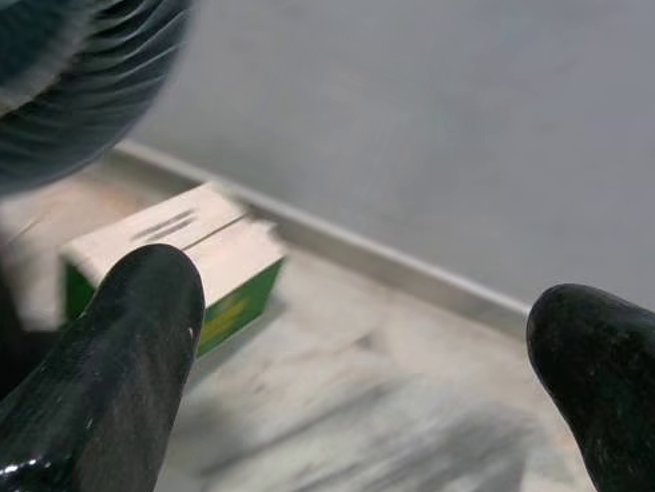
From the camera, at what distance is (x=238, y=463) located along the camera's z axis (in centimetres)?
82.7

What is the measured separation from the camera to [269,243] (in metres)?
0.883

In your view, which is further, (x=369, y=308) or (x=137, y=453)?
(x=369, y=308)

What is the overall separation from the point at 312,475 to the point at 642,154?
0.720 metres

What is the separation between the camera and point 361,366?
0.990 m

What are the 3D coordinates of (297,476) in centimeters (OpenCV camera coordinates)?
(-4.7, 36.3, 84.1)

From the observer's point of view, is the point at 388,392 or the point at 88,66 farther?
the point at 388,392

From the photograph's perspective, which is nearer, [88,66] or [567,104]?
[88,66]

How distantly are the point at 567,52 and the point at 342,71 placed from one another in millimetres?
328

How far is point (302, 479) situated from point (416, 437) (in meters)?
0.220

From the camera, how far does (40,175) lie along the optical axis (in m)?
0.289

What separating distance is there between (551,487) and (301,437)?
47.2cm

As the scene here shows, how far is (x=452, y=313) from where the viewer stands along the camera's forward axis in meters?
1.141

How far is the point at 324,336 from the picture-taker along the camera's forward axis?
3.301 ft

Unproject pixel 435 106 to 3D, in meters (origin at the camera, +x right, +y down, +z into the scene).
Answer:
(0.169, -0.219, 0.856)

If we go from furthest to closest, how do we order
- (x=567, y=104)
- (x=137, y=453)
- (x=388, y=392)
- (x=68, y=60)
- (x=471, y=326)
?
1. (x=471, y=326)
2. (x=388, y=392)
3. (x=567, y=104)
4. (x=68, y=60)
5. (x=137, y=453)

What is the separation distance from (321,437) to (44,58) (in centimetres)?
75.4

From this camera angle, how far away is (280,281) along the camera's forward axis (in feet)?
3.446

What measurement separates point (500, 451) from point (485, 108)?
606 mm

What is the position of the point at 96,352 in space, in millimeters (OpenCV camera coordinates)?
(-28, 13, 66)

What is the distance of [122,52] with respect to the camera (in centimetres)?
29.8

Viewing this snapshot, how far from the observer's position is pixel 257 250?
0.867 m

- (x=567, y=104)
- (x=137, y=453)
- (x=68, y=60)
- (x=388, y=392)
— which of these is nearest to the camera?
(x=137, y=453)
